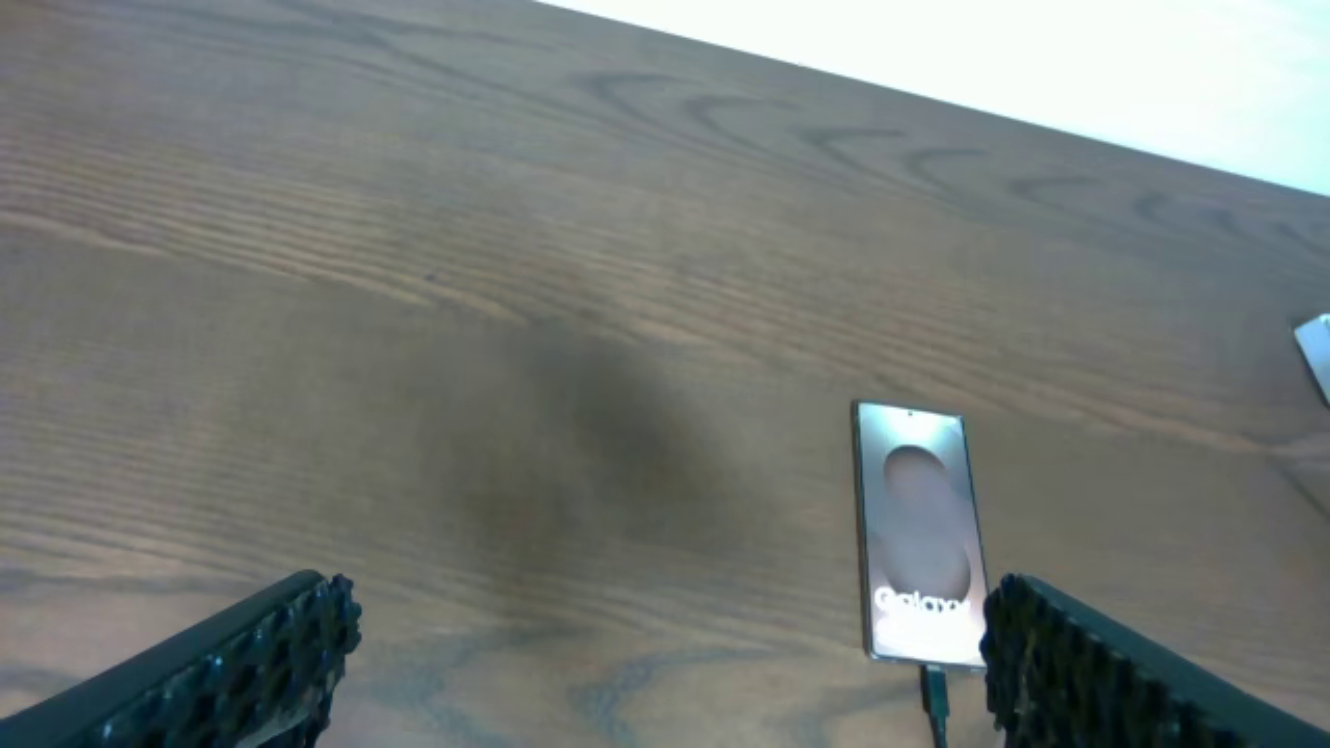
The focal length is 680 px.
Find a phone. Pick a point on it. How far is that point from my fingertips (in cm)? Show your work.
Where the fingertips would meet: at (663, 613), depth ≈ 9.5 cm
Phone: at (921, 549), depth ≈ 40.4 cm
Ahead = object depth - fingertip depth = 40.4 - 9.5 = 30.9 cm
Right of the fingertips ≈ 15.1 cm
Down from the fingertips ≈ 7.1 cm
Distance = √(ahead² + right² + down²) = √(30.9² + 15.1² + 7.1²) = 35.1 cm
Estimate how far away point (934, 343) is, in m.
0.495
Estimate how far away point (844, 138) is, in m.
0.594
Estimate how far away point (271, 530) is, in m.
0.341
